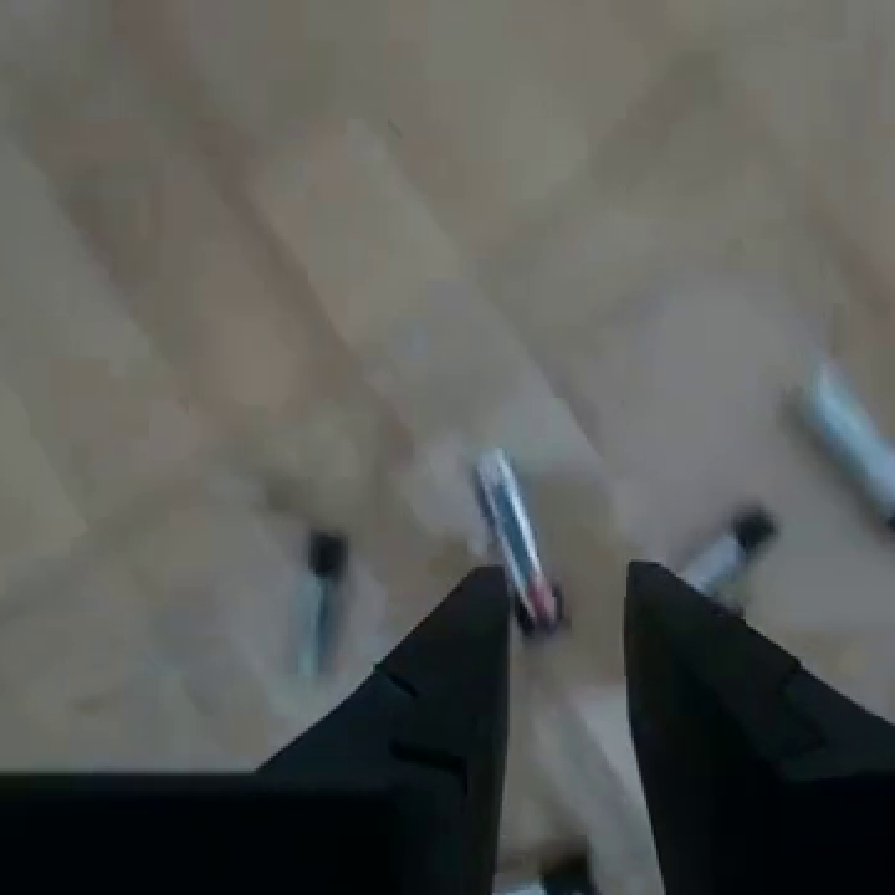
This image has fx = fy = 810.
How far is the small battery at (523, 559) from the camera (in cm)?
22.6
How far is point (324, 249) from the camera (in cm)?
24.0
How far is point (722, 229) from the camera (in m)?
0.229
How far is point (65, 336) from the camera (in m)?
0.247
